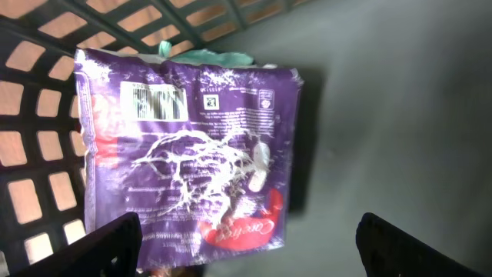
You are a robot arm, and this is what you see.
- Distance and direction, both horizontal and vertical, from the gripper's aim to the purple packet near <188, 154>? Round it.
- It needs 3 cm to the left and 0 cm up.
- How far does the hand need to go straight ahead to be even with the basket near <38, 92>? Round it.
- 9 cm more.
- How far must you still advance to be level with the purple packet near <188, 154>? Round it.
- I'd say 5 cm.
- Tell me how to nudge the arm so it's aiming right at the white barcode near <154, 101>. Round it.
- Just 5 cm to the left and 3 cm up.
- Depth estimate for the white barcode near <154, 101>, please. Round it.
- It's roughly 13 cm from the lens.
- Say whether the arm needs to shift left or right to align with the basket near <38, 92>.
- left
- Give the up/down error between the gripper's forward axis and the basket near <38, 92>, measured in the wrist camera view. Round it.
- Nudge it 3 cm up.
